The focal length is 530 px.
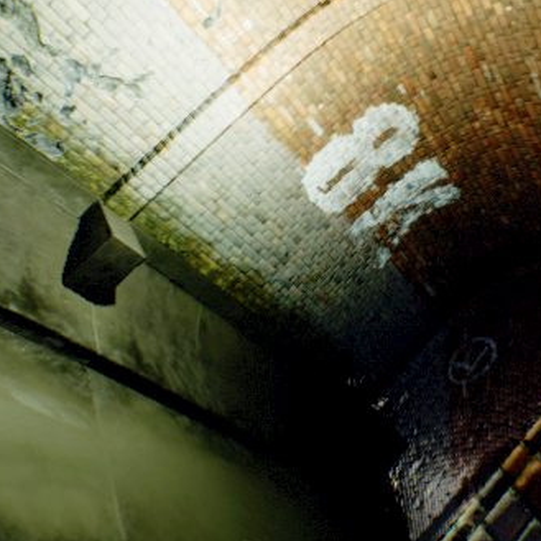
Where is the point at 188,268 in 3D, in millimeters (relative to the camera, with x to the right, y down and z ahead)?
(-814, -65, 5752)

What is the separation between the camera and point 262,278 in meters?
6.35

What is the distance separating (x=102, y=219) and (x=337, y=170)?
263 cm

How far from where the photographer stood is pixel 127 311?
4.97 meters

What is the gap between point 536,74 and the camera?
4.91m

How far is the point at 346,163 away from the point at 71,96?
9.62 feet

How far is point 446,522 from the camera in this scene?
11.3 meters

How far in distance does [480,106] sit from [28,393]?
5000 mm

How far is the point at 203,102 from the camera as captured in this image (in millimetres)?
4976

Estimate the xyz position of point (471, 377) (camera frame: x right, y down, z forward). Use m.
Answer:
(3.53, 1.82, 9.21)

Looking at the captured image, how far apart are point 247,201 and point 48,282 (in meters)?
2.16

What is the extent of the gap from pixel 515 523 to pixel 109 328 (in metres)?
3.87

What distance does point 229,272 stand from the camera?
6.12 metres

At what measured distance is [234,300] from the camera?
244 inches

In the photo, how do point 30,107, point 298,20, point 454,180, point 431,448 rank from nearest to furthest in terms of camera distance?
1. point 30,107
2. point 298,20
3. point 454,180
4. point 431,448

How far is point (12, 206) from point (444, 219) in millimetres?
5081

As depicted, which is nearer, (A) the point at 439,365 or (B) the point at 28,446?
(B) the point at 28,446

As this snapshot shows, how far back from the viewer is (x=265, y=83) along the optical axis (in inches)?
193

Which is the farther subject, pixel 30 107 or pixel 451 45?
pixel 451 45

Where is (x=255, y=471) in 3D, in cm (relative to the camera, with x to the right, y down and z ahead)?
(-8, 168, 502)

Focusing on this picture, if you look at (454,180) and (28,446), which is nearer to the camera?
(28,446)

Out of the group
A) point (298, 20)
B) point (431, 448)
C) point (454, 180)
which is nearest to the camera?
point (298, 20)

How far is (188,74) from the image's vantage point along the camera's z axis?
4.79 m
